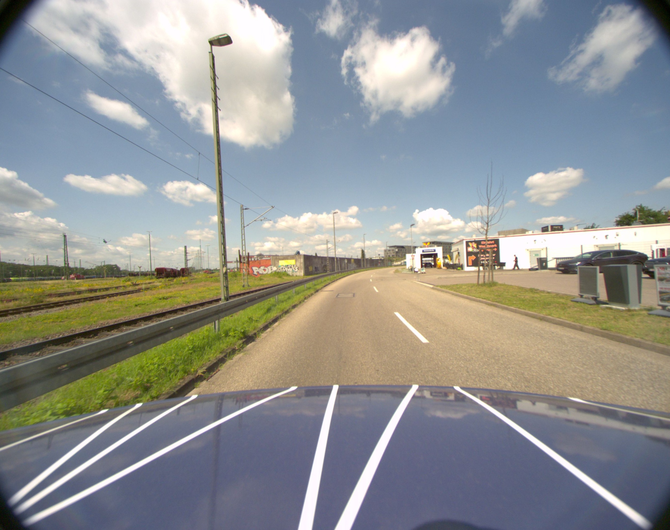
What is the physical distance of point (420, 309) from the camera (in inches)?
345

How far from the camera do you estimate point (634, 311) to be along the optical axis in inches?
233

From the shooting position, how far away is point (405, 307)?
948 cm

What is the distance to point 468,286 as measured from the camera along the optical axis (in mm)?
14278

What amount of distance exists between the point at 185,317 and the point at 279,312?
535cm

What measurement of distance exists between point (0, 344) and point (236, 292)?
11.9m

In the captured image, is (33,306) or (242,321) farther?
(33,306)

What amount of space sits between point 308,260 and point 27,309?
111 ft

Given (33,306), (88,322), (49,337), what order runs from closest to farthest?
(49,337), (88,322), (33,306)

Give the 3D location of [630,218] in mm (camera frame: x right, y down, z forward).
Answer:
(65966, -11014, 52754)

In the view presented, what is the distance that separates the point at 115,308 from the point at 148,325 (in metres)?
5.05

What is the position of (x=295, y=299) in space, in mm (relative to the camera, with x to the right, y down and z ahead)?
(-1774, 1357, 10110)

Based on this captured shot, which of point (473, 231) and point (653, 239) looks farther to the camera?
point (653, 239)

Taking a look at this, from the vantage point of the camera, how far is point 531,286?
13561mm

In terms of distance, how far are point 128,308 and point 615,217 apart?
289 feet

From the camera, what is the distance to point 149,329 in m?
8.20

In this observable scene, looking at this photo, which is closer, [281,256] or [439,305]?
[439,305]

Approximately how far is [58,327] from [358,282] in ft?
64.1

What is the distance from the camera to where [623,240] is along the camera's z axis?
88.8 ft

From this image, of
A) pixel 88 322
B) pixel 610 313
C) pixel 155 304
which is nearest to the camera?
pixel 610 313

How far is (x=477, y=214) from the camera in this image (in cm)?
1034

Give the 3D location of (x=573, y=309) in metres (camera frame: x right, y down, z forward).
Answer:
(7.25, 1.28, 7.18)

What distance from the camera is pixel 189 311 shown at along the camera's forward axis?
11.1 metres
